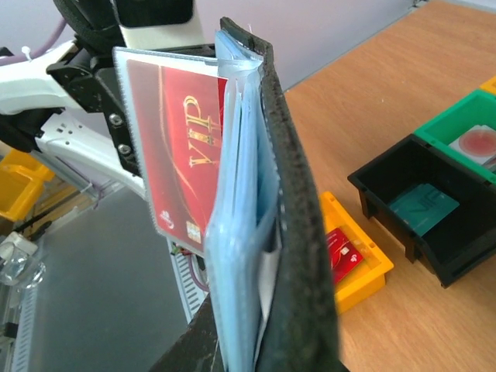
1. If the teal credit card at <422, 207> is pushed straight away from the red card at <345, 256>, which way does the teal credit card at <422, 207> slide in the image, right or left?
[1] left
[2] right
[2]
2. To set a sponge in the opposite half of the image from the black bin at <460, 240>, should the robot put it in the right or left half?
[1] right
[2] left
[2]
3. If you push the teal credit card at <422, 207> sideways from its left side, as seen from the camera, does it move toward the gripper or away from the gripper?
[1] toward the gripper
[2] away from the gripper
[2]
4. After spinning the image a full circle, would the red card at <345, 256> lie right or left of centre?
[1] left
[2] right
[2]
